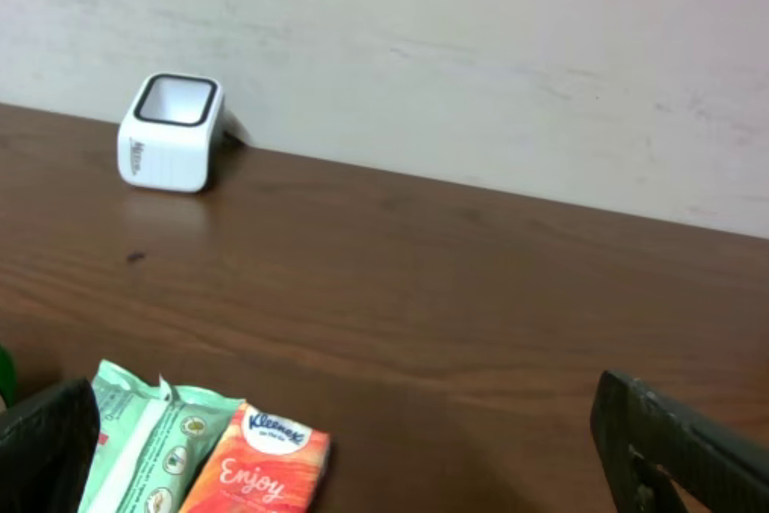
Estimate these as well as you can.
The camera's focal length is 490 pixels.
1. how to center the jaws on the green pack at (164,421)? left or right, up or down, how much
Left 0.085 metres and down 0.110 metres.
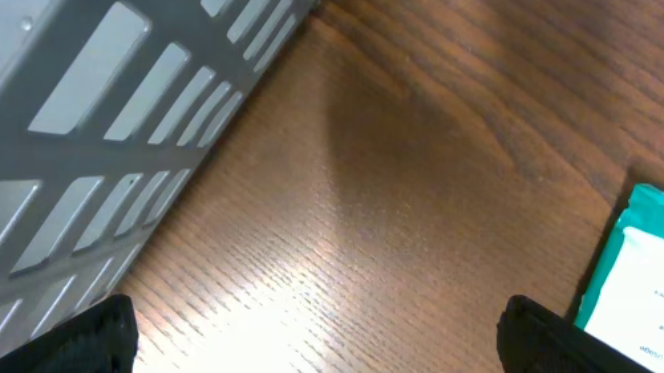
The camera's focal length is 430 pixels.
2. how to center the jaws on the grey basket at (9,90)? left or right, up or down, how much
Left 0.055 metres and up 0.050 metres.
